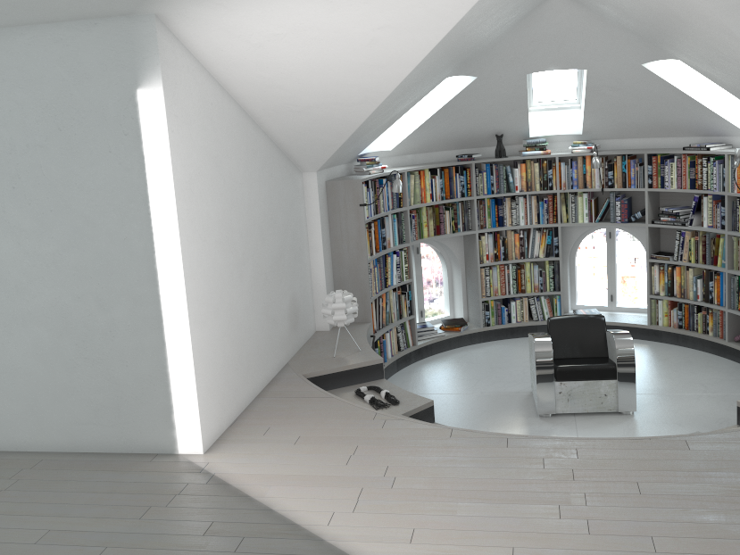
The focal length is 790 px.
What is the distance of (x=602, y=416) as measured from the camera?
6.73 meters

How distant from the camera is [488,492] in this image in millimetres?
4158

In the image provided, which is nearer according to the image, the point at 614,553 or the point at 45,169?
the point at 614,553

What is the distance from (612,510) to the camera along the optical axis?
153 inches

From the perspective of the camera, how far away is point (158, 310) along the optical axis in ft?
15.6

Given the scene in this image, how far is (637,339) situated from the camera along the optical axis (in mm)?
8666

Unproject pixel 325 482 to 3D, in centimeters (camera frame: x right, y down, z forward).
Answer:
(-24, 112, 442)

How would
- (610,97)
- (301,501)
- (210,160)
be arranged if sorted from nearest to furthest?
(301,501)
(210,160)
(610,97)

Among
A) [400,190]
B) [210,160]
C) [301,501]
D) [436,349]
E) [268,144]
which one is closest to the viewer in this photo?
[301,501]

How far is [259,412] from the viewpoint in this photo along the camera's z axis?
5.50 metres

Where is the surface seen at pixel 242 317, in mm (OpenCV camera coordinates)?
(-892, 275, 5570)

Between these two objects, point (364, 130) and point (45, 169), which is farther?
point (364, 130)

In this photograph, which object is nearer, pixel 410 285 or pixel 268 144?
pixel 268 144

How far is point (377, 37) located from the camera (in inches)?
180

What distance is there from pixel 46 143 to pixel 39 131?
0.26ft

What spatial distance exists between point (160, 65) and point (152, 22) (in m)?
0.24

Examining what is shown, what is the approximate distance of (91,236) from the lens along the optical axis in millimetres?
4728

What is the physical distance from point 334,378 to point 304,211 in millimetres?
1628

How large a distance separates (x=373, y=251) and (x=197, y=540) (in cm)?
417

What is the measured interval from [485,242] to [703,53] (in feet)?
11.5

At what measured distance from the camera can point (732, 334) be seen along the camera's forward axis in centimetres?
782

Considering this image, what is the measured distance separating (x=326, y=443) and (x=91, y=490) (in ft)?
4.47

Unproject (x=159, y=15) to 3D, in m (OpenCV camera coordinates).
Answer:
(-1.18, -1.47, 4.37)
